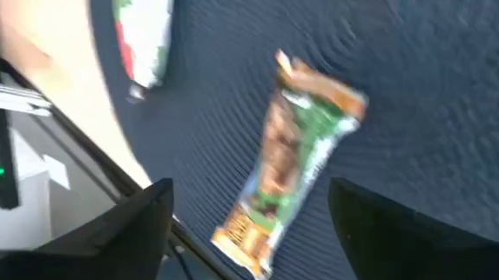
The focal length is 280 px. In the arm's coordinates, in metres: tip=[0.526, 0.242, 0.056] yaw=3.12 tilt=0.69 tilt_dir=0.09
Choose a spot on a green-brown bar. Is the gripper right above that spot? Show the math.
Green-brown bar: pixel (290, 170)
Where the gripper would land: (298, 151)
Offset right in the picture ≈ -0.002 m
Offset up in the picture ≈ -0.011 m
Picture right, in the arm's axes = (cos(yaw), sin(yaw)) = (cos(3.12), sin(3.12)) = (-1.000, 0.022)
Picture up, in the arm's axes = (-sin(yaw), cos(yaw)) = (-0.022, -1.000)
Move = offset right · picture right + offset up · picture up = -0.002 · (-1.000, 0.022) + (-0.011) · (-0.022, -1.000) = (0.002, 0.011) m
Goal = tip + move = (0.526, 0.242) + (0.002, 0.011) = (0.528, 0.253) m
Distance to move = √(0.002² + 0.011²) = 0.011 m
Lined up (within 0.02 m)? 0.011 < 0.02, so yes
